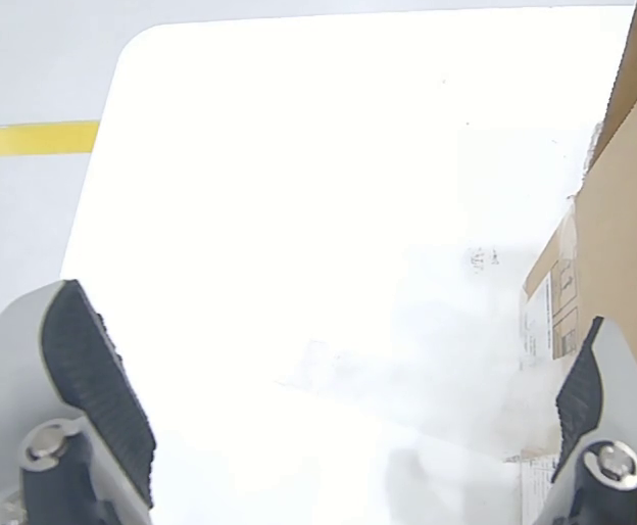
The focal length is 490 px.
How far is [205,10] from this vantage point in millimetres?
1424

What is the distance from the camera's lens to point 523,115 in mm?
462

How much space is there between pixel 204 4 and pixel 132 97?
3.423 ft

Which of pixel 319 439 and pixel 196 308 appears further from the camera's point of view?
pixel 196 308

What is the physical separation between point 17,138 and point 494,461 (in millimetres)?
1489

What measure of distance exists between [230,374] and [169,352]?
0.061 meters

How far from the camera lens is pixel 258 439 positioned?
1.316 ft

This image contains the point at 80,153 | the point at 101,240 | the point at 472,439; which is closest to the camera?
the point at 472,439

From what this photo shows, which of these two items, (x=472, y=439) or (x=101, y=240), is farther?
(x=101, y=240)

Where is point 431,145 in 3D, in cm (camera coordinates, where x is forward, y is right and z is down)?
(46.8, 10.8, -11.1)

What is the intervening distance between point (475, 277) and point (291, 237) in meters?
0.170

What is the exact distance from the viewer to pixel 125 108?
55.0 cm

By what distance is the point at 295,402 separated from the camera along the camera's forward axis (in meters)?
0.407

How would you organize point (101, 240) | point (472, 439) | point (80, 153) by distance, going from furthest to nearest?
point (80, 153) → point (101, 240) → point (472, 439)

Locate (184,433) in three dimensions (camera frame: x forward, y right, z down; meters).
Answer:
(0.414, -0.115, 0.147)

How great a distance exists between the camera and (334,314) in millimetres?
429

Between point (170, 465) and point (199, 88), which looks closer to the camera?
point (170, 465)

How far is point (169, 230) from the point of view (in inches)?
19.13

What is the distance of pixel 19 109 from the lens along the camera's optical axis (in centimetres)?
141.8

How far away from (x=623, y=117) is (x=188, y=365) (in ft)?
1.215

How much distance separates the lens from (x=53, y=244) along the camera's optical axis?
48.81 inches

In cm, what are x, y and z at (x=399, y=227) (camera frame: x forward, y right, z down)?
(44.6, 7.4, -3.2)

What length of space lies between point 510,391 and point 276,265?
23.1 cm
